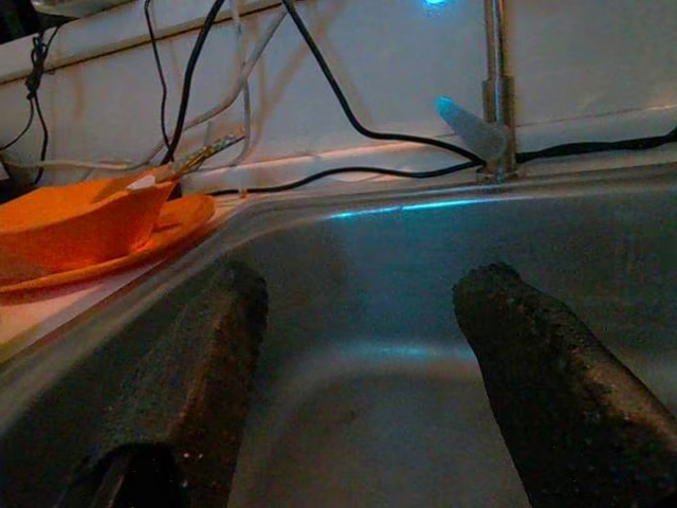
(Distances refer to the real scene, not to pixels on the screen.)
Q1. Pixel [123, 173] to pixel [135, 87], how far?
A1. approx. 0.118 meters

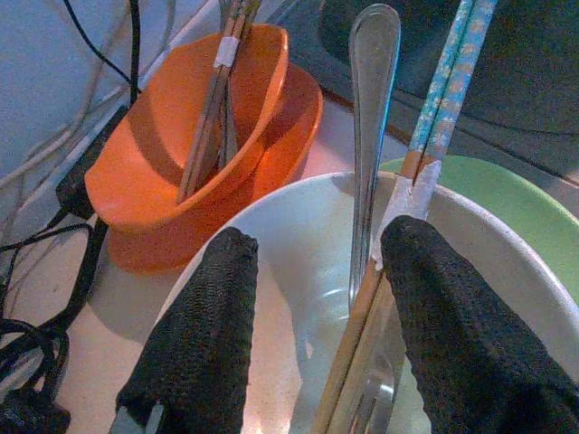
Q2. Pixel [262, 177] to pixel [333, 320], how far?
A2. approx. 0.133 meters

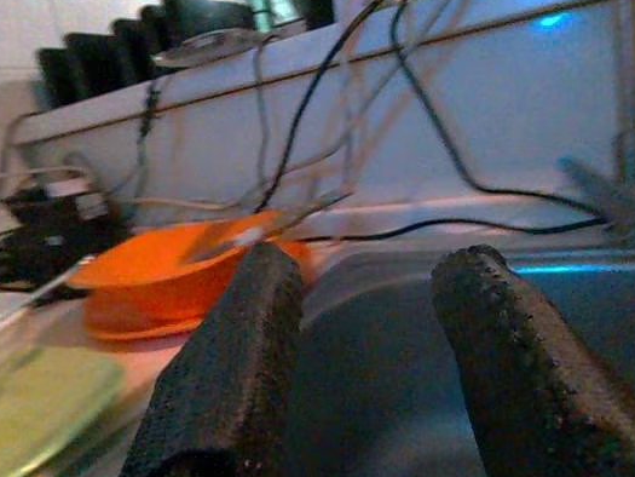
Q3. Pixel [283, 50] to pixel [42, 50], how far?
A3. approx. 0.518 meters

